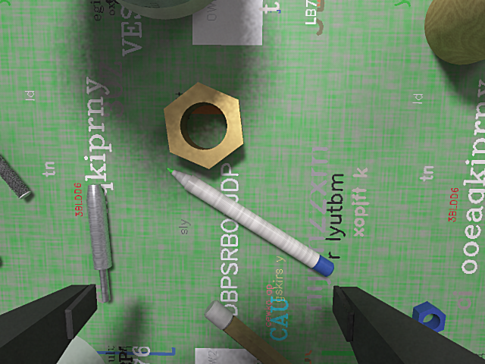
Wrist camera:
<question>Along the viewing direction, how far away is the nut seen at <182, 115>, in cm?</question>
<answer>About 15.3 centimeters.</answer>
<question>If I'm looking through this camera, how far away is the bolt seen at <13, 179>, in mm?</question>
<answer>It's about 169 millimeters away.</answer>
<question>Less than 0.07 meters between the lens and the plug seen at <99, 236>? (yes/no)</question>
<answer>no</answer>
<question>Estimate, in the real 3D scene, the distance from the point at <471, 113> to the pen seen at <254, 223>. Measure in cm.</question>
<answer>Around 11.4 centimeters.</answer>
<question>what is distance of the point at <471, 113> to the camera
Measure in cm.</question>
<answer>Depth: 16.7 centimeters.</answer>
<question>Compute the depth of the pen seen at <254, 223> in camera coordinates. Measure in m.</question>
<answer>0.168 meters from the camera.</answer>
